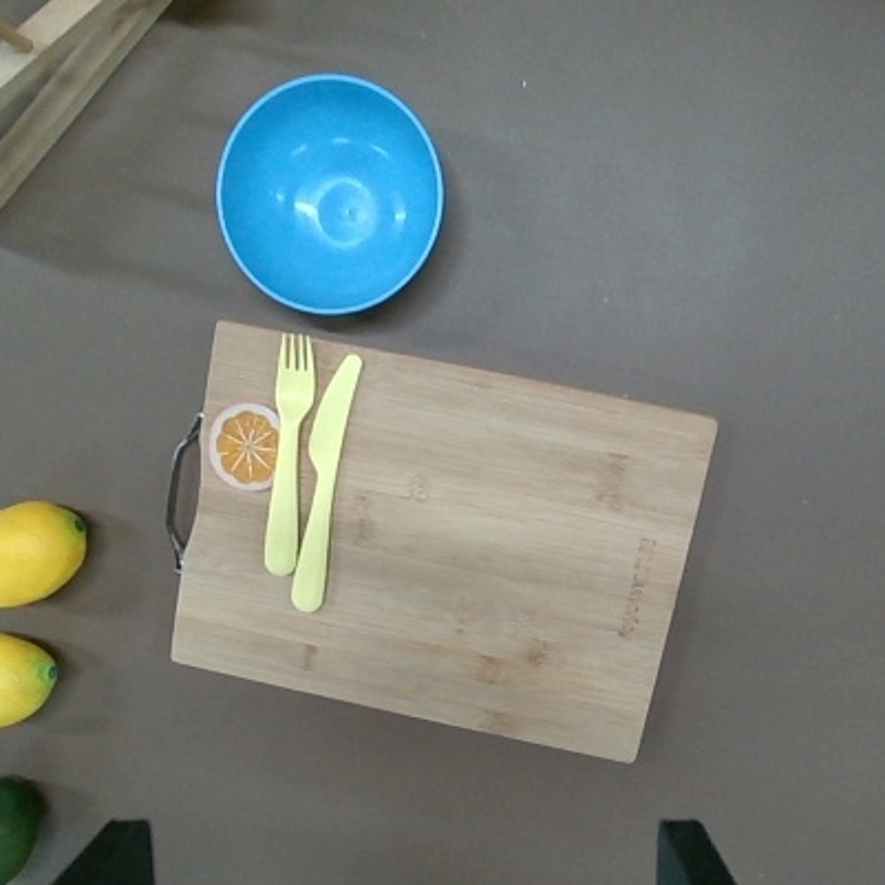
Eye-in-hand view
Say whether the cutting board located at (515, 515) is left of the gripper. No
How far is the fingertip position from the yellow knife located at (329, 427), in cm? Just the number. 41.2
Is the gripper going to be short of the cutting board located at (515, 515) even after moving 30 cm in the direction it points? Yes
